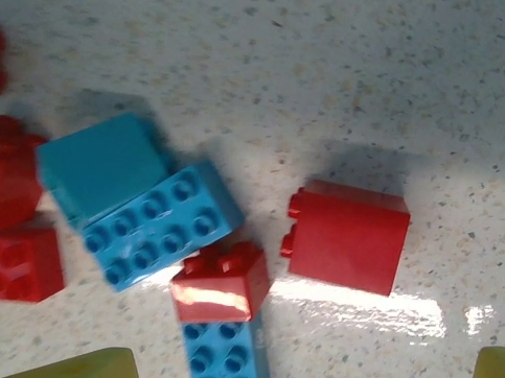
**Question:** If you subtract the horizontal image position of the lone red brick at (347, 236) from that of the long blue brick at (226, 374), measured from the left edge, is the result positive?
**Answer:** No.

**Question:** Which of the lone red brick at (347, 236) or the long blue brick at (226, 374) would a wiper moving downward from the image's top border reach sooner?
**Answer:** The lone red brick.

**Question:** Suppose a hand passes sideways just in front of the lens, blocking the long blue brick at (226, 374) earlier than the lone red brick at (347, 236). From which side, right or left, did it enter?
**Answer:** Left.

